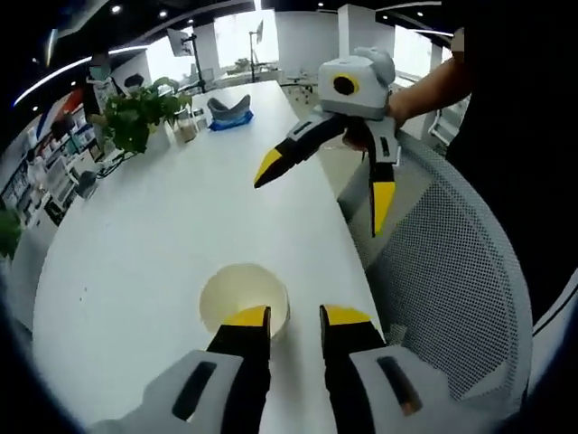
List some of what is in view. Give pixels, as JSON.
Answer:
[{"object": "chair", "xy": [452, 289]}]

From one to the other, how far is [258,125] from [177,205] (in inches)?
17.04

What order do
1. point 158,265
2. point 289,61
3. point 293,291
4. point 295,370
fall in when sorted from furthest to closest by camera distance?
1. point 289,61
2. point 158,265
3. point 293,291
4. point 295,370

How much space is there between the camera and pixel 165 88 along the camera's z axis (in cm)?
46.0

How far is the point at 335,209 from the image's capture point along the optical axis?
35.2 centimetres

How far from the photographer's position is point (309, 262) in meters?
0.282

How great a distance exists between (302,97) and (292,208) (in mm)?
4204

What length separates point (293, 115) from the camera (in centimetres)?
70.0

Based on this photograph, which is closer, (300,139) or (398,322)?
(300,139)

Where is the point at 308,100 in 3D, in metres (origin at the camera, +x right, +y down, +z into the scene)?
(0.306, -2.386, 3.429)

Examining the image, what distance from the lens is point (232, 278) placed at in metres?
0.157

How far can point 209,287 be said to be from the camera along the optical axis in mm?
144

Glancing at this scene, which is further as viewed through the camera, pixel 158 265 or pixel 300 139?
pixel 158 265

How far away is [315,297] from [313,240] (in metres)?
0.094

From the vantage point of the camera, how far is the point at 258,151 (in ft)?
1.663

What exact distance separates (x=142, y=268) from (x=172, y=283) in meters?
0.089

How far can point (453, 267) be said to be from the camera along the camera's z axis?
0.585 feet

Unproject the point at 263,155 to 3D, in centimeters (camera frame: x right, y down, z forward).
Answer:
(-8.1, -16.1, 48.7)
